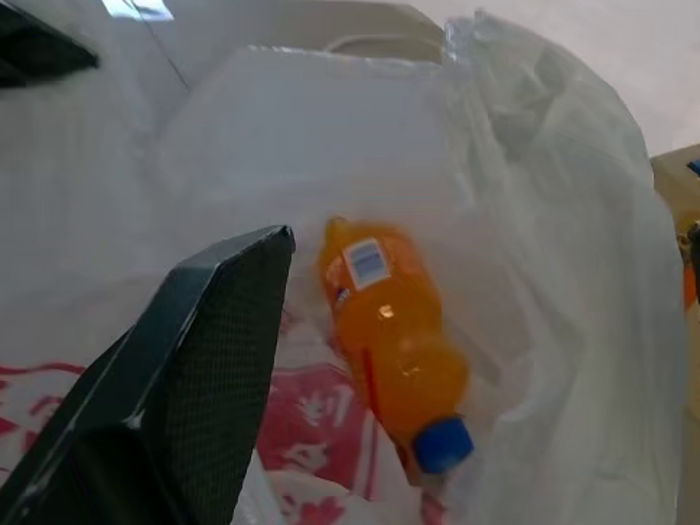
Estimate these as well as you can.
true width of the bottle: 47 mm
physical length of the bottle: 129 mm
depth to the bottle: 259 mm
